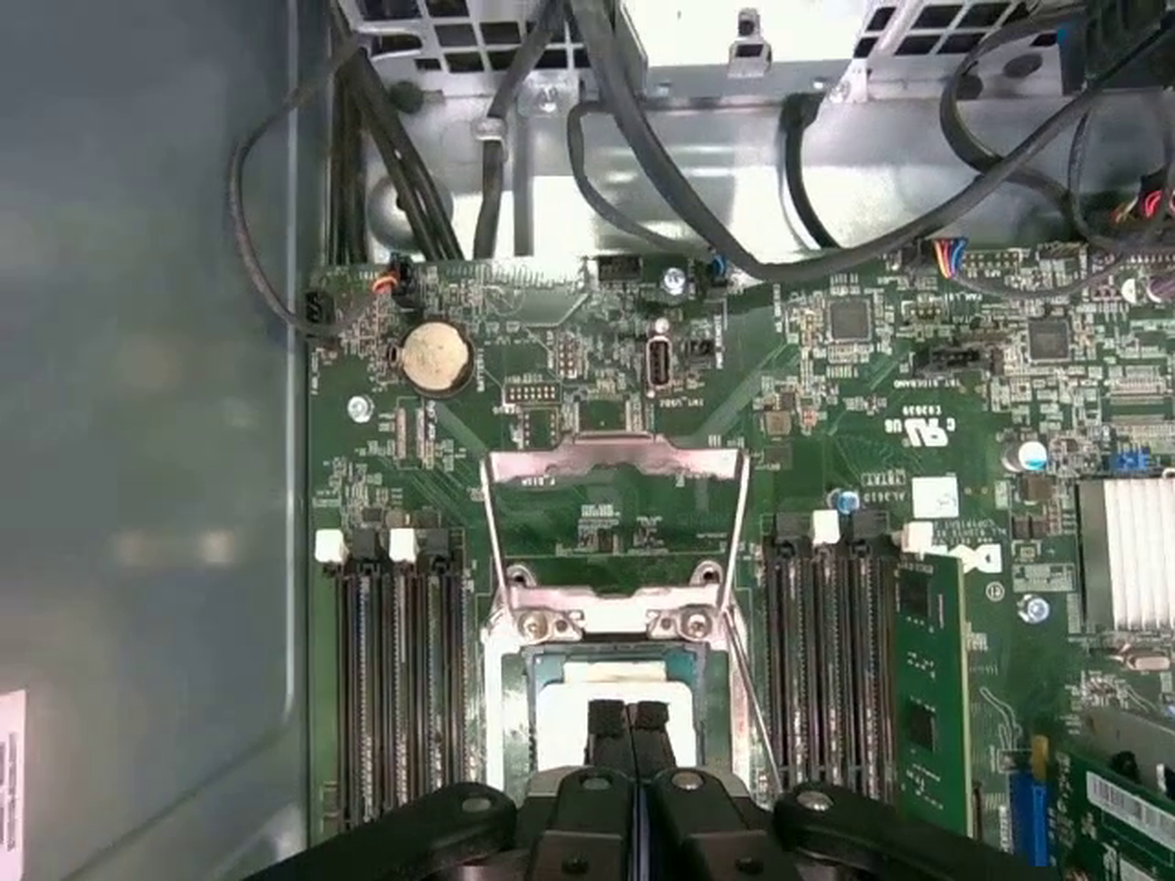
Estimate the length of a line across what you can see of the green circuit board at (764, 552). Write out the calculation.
True size ≈ 21.6 cm
Edges: (315, 549), (1079, 555)
Size in pixels = √((1079 − 315)² + (555 − 549)²) = 764 px
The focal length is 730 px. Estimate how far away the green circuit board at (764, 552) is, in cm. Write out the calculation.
Depth = focal length × true size / size in pixels = 730 × 21.6 / 764 = 20.6 cm
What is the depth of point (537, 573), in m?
0.212
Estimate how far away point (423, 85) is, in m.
0.234
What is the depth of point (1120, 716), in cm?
17.1
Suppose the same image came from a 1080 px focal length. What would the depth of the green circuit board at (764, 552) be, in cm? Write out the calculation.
Depth = focal length × true size / size in pixels = 1080 × 21.6 / 764 = 30.5 cm
